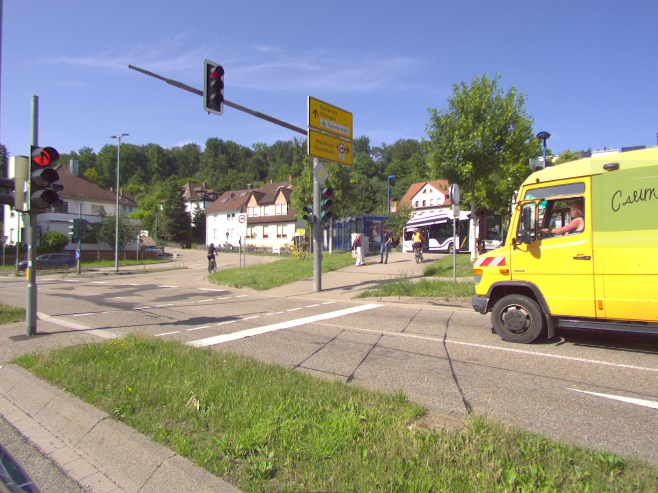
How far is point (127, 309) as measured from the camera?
11621mm

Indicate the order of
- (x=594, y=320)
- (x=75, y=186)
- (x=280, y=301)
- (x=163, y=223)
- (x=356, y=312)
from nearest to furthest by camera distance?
(x=594, y=320) < (x=356, y=312) < (x=280, y=301) < (x=75, y=186) < (x=163, y=223)

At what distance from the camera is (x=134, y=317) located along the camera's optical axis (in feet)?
32.8

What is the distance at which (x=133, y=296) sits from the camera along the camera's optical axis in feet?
50.2

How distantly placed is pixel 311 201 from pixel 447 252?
405 inches

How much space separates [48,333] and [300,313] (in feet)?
17.2

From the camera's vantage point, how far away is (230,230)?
66.9m

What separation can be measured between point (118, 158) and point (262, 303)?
2064cm

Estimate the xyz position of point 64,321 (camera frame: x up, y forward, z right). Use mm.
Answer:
(-1701, 9320, -6130)

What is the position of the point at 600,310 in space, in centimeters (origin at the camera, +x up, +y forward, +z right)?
(-85, 570, 369)

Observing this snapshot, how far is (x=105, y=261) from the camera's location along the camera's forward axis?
42435 millimetres

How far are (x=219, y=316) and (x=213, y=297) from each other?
13.3ft

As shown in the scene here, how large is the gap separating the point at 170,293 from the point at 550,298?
46.3 feet

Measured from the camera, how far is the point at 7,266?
37.3 metres

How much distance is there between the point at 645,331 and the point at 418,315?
462cm

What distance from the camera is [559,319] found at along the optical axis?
20.9ft

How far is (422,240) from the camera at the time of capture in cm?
2072

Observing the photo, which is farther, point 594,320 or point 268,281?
point 268,281

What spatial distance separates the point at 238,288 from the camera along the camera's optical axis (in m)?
15.9

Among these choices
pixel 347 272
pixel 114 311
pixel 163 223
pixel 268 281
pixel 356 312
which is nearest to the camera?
pixel 356 312

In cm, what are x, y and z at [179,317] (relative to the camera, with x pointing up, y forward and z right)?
(-171, 1004, -370)

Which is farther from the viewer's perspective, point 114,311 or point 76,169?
point 76,169

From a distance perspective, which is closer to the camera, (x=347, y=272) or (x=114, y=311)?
(x=114, y=311)
